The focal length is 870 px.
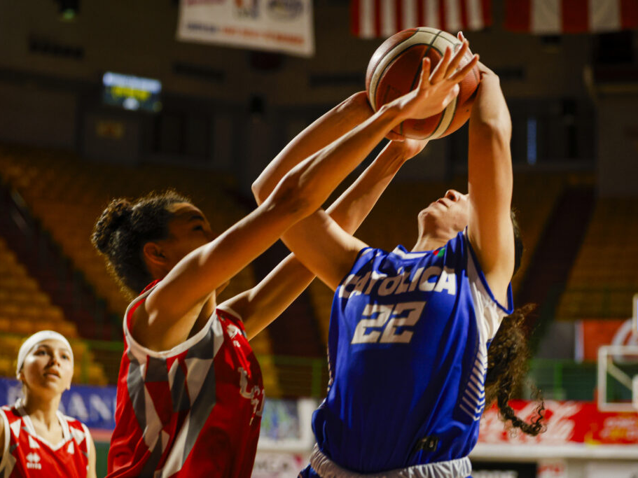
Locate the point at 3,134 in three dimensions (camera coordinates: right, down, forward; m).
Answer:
(-6.39, -2.13, 17.66)

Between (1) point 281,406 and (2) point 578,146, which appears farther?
(2) point 578,146

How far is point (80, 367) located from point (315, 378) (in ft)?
10.9

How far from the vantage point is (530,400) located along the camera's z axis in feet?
36.6

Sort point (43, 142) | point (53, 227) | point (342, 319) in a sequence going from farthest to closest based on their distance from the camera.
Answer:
point (43, 142)
point (53, 227)
point (342, 319)

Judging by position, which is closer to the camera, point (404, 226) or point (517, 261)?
point (517, 261)

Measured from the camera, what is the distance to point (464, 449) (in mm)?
2219

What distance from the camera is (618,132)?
690 inches

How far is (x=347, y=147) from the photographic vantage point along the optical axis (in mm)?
2085

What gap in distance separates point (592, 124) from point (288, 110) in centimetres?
664

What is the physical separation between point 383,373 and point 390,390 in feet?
0.15

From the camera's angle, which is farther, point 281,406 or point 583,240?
point 583,240

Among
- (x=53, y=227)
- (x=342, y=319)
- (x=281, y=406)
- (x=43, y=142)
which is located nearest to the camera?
(x=342, y=319)

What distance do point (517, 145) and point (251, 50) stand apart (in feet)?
20.8

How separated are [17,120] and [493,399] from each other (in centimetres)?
1679

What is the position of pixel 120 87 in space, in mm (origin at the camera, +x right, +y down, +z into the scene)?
(-4100, -3144, 18030)

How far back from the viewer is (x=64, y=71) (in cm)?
1807

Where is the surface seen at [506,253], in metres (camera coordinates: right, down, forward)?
(0.49, 0.04, 2.26)

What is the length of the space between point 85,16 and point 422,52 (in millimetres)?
17268

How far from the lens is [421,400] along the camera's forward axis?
2159mm

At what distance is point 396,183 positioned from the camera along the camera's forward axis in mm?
18998

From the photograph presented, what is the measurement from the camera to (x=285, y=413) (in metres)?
11.1

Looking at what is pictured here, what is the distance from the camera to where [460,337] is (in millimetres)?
2205
